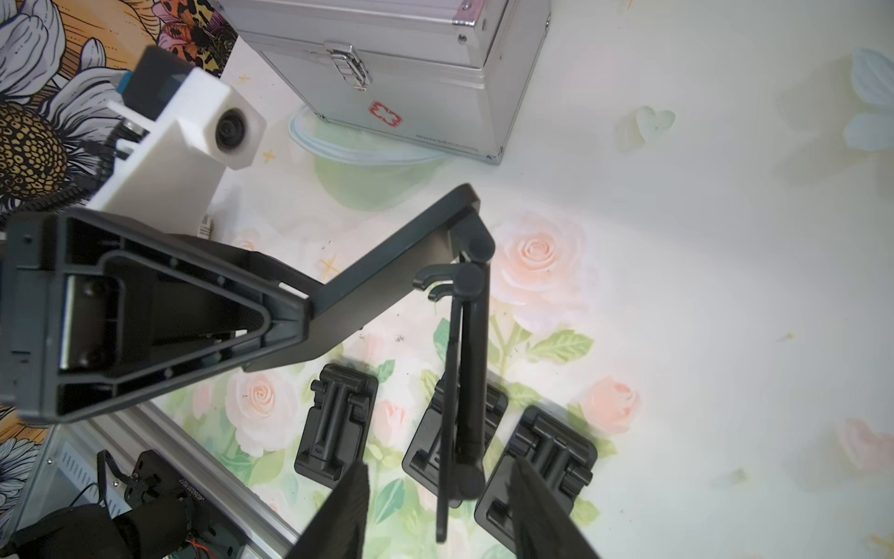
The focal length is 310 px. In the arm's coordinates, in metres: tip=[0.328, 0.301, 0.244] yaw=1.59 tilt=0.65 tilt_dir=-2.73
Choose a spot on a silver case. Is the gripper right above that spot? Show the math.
Silver case: at (454, 103)
Going straight down, the gripper lands at: (456, 449)
Offset right in the picture ≈ -0.031 m
Offset up in the picture ≈ 0.223 m
Picture right, in the arm's axes = (cos(yaw), sin(yaw)) = (cos(1.59), sin(1.59)) = (-0.019, 1.000)
Picture up, in the arm's axes = (-sin(yaw), cos(yaw)) = (-1.000, -0.019)
Move = offset right * picture right + offset up * picture up = -0.031 * (-0.019, 1.000) + 0.223 * (-1.000, -0.019) = (-0.222, -0.035) m
Target = tip + move = (0.328, 0.301) + (-0.222, -0.035) = (0.106, 0.266) m
Distance to move = sqrt((-0.222)^2 + (-0.035)^2) = 0.225 m
Lined up (within 0.02 m)? 0.225 >= 0.02, so no
